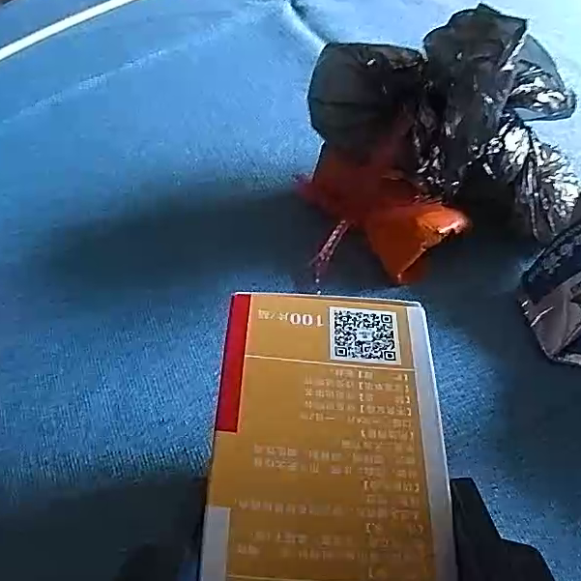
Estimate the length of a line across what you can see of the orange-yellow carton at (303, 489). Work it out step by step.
Physical size ≈ 4.6 cm
Opposite edges: (206, 489), (450, 489)
Size in the image = 450 - 206 = 244 px
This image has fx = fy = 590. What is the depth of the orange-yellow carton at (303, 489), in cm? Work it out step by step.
Distance from the camera = focal length * physical size / size in the image = 590 * 4.6 / 244 = 11.1 cm
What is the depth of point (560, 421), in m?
0.192
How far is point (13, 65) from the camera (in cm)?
36.8
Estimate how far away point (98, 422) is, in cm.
19.2
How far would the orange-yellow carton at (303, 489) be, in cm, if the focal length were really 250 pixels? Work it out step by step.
Distance from the camera = focal length * physical size / size in the image = 250 * 4.6 / 244 = 4.7 cm
